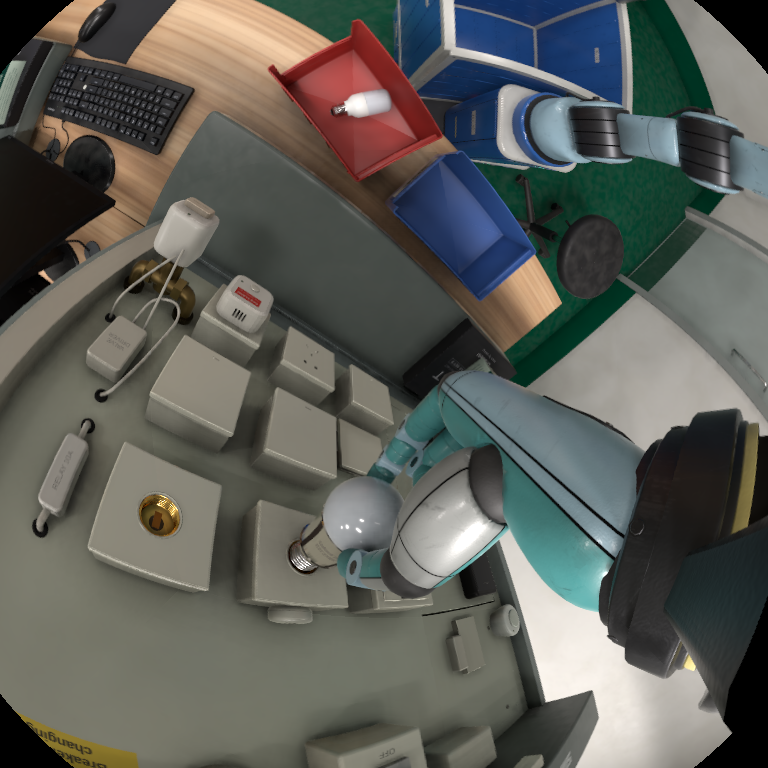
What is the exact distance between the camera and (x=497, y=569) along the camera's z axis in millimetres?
460

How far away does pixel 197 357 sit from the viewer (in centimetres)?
25.5

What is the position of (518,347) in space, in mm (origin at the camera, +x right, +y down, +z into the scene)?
(859, -233, 1758)

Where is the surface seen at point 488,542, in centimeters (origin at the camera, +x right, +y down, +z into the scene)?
(3.3, 5.0, 8.1)

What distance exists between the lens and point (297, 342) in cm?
41.1

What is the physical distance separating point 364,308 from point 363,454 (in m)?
0.282

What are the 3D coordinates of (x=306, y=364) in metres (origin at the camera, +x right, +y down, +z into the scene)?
(-0.105, -0.026, 0.394)

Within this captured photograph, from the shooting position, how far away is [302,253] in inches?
18.32

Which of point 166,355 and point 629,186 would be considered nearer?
point 166,355

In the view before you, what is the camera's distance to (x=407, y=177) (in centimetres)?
45.9

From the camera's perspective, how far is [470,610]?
355 mm

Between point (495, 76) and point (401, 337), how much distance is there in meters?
0.715

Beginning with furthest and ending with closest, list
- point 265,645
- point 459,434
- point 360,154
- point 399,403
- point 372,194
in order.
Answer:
point 399,403, point 372,194, point 360,154, point 265,645, point 459,434

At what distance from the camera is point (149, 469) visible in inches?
6.30

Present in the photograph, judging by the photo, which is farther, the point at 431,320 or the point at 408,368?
the point at 408,368

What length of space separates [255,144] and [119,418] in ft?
1.393

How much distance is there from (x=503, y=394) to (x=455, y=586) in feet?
1.372

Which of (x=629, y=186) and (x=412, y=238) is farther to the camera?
(x=629, y=186)

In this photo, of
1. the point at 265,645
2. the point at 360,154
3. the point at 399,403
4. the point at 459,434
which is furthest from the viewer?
the point at 399,403

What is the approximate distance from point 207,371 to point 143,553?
7.14 inches

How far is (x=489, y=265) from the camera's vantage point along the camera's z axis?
542 mm

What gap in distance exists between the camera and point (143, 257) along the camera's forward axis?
0.959ft

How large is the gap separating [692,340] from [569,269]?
1029 mm
